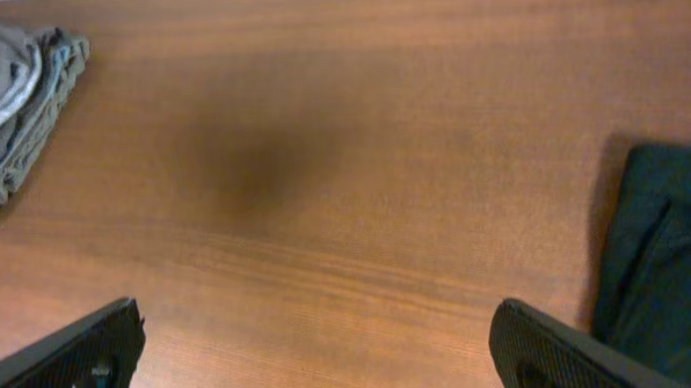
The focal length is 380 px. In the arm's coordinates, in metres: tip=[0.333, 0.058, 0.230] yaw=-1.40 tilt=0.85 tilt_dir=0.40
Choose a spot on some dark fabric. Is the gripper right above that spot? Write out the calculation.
Dark fabric: at (642, 305)
Where the gripper would land: (391, 330)
Gap right in the picture ≈ 0.173 m
Gap up in the picture ≈ 0.016 m
Picture right, in the arm's axes = (cos(yaw), sin(yaw)) = (cos(-1.40), sin(-1.40)) = (0.170, -0.985)
Picture up, in the arm's axes = (-sin(yaw), cos(yaw)) = (0.985, 0.170)
Move = gap right * picture right + gap up * picture up = 0.173 * (0.170, -0.985) + 0.016 * (0.985, 0.170) = (0.045, -0.168) m
Target = tip + move = (0.333, 0.058) + (0.045, -0.168) = (0.378, -0.110) m
Length of the move = sqrt(0.045^2 + (-0.168)^2) = 0.174 m
Lined up (within 0.02 m)? 0.174 >= 0.02, so no
